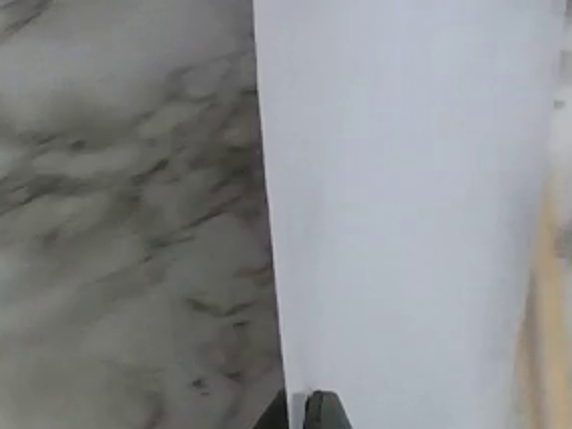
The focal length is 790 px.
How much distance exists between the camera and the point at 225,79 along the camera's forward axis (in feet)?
1.06

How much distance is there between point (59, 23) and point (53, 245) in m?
0.08

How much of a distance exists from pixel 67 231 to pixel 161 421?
8.7 cm

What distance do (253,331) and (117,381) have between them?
0.06 meters

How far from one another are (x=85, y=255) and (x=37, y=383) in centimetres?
5.2

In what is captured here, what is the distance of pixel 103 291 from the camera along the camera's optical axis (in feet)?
1.01

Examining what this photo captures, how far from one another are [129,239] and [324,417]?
202 millimetres

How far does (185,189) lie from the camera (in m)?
0.32

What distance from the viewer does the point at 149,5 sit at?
0.31 m

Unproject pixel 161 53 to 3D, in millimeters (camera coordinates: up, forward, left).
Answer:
(61, 313, 47)

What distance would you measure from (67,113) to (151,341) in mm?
93

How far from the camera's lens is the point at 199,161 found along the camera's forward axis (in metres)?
0.32

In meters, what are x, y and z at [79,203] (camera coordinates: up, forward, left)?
(0.003, 0.304, 0.077)

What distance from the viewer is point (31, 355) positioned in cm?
30.0

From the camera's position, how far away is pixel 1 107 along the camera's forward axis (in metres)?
0.29

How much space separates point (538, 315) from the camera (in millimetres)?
393

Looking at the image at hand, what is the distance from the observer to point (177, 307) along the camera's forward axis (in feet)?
1.06

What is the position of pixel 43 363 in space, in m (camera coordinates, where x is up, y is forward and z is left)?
(-0.057, 0.302, 0.092)
